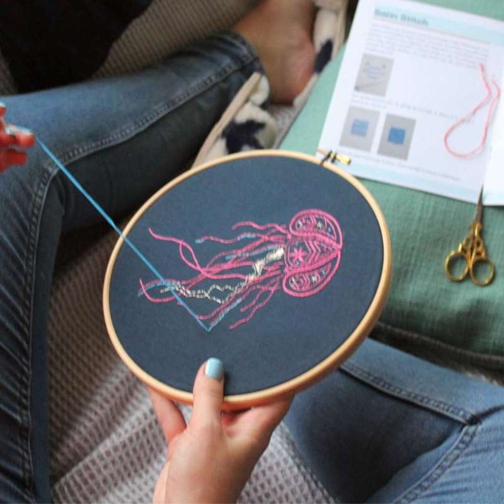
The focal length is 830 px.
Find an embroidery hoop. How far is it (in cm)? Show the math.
Pixel: (302, 377)
Endpoints: (113, 344), (390, 251)
Apparent size = √((390 − 113)² + (344 − 251)²) = 292 px
True size ≈ 20.7 cm
Depth = focal length × true size ÷ apparent size = 830 × 20.7 ÷ 292 = 58.8 cm
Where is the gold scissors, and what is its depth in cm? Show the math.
Pixel: (471, 252)
Endpoints: (461, 280), (481, 188)
Apparent size = √((481 − 461)² + (280 − 188)²) = 94 px
True size ≈ 8.1 cm
Depth = focal length × true size ÷ apparent size = 830 × 8.1 ÷ 94 = 71.5 cm
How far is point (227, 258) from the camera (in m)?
0.637
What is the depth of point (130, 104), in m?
0.811
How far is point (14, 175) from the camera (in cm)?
71.5
